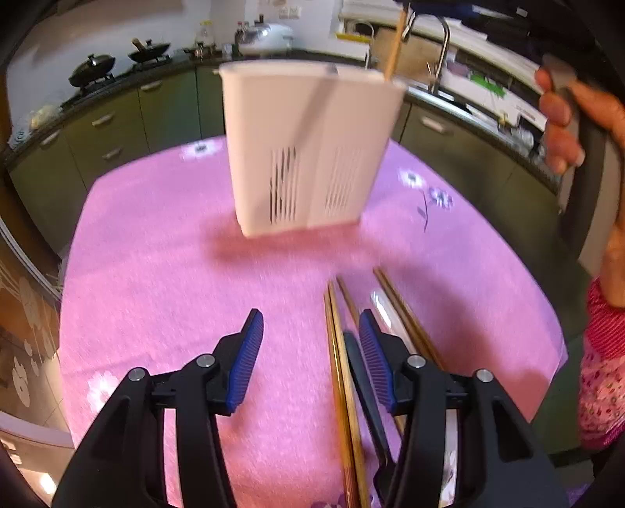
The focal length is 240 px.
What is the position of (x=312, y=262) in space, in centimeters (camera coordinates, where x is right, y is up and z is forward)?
(0.2, -0.6, 22.6)

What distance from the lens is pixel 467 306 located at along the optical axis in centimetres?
21.2

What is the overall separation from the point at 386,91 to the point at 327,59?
1478mm

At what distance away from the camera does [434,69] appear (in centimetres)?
76.6

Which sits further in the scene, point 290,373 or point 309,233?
point 309,233

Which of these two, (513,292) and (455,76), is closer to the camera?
(513,292)

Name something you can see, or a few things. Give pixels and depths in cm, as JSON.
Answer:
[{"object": "white holder", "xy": [309, 148], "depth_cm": 17.3}, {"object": "knife", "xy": [363, 387], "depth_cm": 15.7}, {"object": "pink table", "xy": [156, 273], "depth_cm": 19.5}]

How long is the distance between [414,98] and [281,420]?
0.879m

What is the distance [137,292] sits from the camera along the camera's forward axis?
179 millimetres

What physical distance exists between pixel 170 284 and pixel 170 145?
1.536 m

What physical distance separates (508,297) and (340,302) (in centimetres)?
22.9

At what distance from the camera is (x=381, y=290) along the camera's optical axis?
0.214 meters

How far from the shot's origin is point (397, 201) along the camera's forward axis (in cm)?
30.7

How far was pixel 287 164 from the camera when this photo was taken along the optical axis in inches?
7.10

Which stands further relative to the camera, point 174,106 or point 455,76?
point 174,106

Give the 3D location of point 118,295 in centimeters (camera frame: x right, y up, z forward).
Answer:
(-18.3, -3.7, 17.3)

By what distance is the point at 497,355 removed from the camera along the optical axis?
178mm

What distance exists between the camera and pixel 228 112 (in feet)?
0.443
